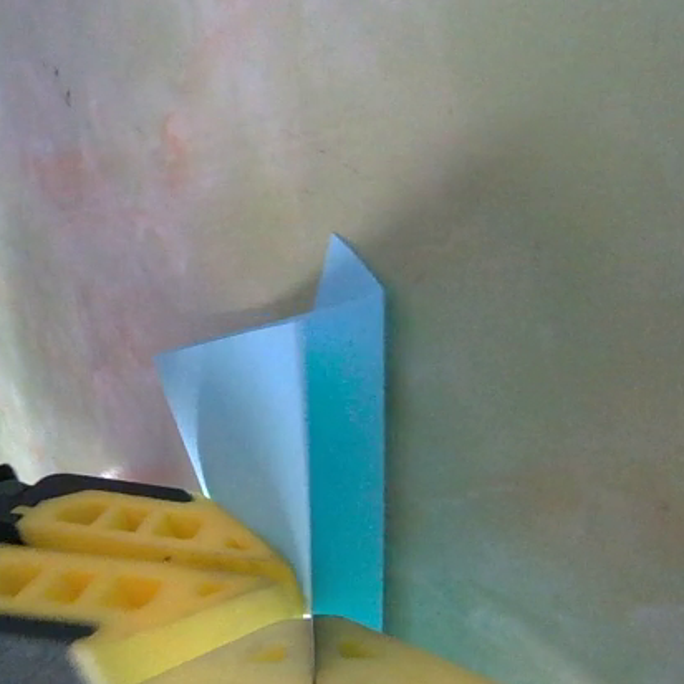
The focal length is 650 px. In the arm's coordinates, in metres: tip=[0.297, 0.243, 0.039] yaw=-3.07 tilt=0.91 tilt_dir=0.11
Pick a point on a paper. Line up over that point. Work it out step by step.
Paper: pixel (275, 403)
Going straight down, the gripper lands at: (436, 570)
Error right in the image ~ -0.034 m
Error up in the image ~ 0.020 m
Image right, in the arm's axes = (cos(yaw), sin(yaw)) = (cos(-3.07), sin(-3.07)) = (-0.997, -0.072)
Image up, in the arm's axes = (-sin(yaw), cos(yaw)) = (0.072, -0.997)
Move = error right * image right + error up * image up = -0.034 * (-0.997, -0.072) + 0.020 * (0.072, -0.997) = (0.035, -0.017) m
New position = tip + move = (0.297, 0.243) + (0.035, -0.017) = (0.332, 0.226) m
Distance to move = sqrt(0.035**2 + (-0.017)**2) = 0.039 m
Already lined up (within 0.02 m)? 0.039 >= 0.02, so no
